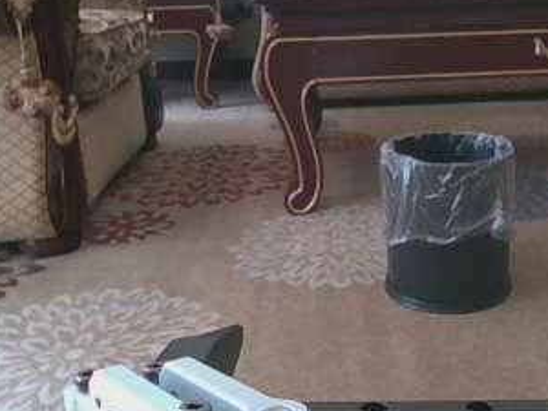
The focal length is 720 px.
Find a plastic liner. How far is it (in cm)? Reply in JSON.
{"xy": [450, 183], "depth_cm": 114.0}
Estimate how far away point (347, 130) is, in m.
2.47
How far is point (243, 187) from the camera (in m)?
1.91
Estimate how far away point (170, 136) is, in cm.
247.2
